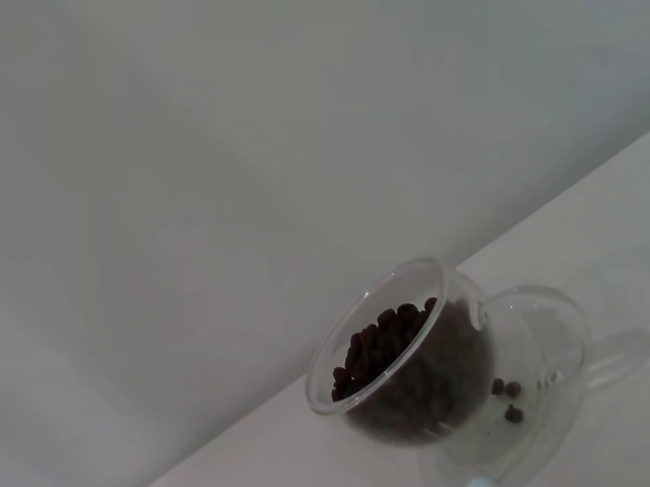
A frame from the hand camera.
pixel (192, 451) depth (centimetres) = 59
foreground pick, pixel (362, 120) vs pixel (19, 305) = pixel (362, 120)
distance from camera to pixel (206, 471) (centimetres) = 52
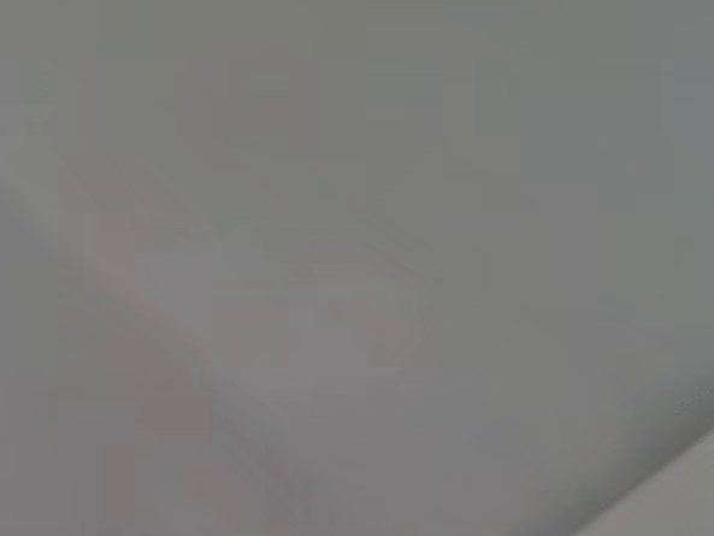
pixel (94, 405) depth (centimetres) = 45
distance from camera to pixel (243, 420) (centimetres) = 45
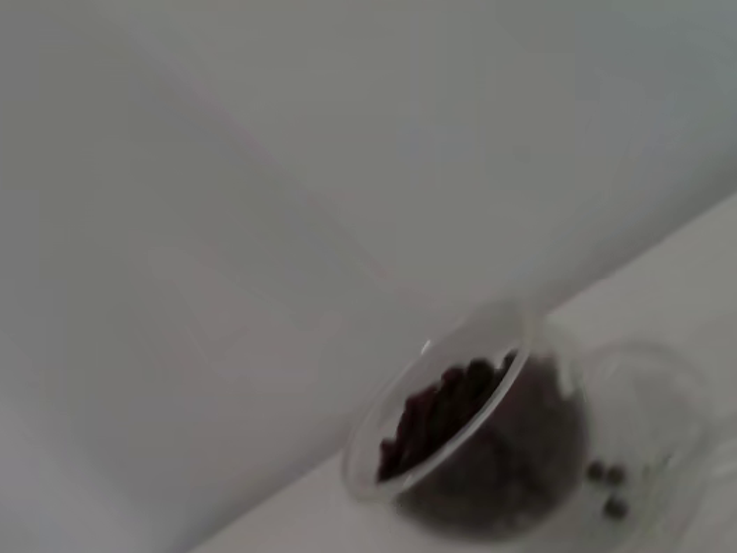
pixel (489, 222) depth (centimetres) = 44
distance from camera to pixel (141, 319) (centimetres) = 50
